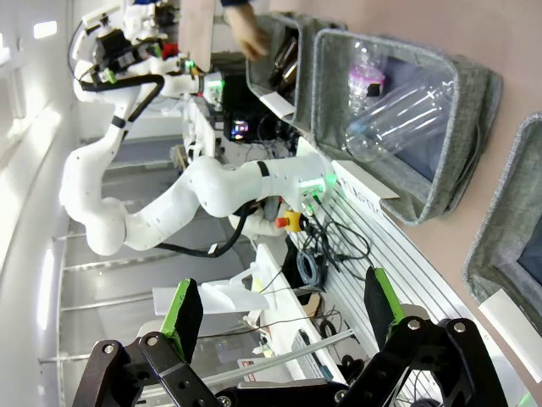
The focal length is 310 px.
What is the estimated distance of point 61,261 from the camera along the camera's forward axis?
289.9cm

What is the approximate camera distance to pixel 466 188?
0.371 metres

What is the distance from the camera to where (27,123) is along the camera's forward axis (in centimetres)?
251.9

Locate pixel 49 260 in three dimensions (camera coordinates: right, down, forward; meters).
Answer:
(-2.428, 0.560, 2.752)

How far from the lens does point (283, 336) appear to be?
115.5 centimetres

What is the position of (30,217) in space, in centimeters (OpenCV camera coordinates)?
(-247.5, 8.1, 249.7)

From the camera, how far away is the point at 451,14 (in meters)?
0.321

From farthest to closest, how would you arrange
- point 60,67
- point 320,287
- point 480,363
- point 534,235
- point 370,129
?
point 60,67 > point 320,287 > point 370,129 > point 534,235 > point 480,363

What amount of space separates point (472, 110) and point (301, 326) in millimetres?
890

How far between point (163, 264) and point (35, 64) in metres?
2.924

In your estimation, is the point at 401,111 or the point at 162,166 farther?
the point at 162,166

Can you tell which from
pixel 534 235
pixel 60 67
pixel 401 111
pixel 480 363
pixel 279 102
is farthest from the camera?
pixel 60 67

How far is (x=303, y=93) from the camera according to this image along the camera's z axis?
584 mm

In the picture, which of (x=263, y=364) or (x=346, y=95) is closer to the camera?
(x=346, y=95)

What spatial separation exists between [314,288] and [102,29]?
101.2 cm

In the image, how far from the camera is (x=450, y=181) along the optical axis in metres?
0.346

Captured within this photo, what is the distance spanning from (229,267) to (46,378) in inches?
94.33

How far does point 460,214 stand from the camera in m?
0.388

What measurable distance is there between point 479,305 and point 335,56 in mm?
445

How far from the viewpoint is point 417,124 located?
429mm

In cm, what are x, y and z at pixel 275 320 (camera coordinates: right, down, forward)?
(1.9, 44.7, 120.1)

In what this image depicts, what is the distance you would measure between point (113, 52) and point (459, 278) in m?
0.724

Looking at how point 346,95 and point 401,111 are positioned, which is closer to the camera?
point 401,111
